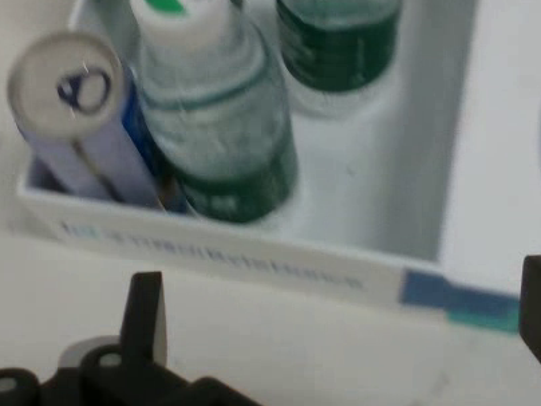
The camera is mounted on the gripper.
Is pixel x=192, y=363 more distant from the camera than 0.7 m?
no
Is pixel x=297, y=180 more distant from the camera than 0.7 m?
no
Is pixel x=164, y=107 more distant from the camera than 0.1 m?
yes
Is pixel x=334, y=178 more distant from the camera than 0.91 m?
no
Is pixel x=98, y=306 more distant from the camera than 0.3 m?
yes
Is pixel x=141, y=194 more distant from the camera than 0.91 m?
no
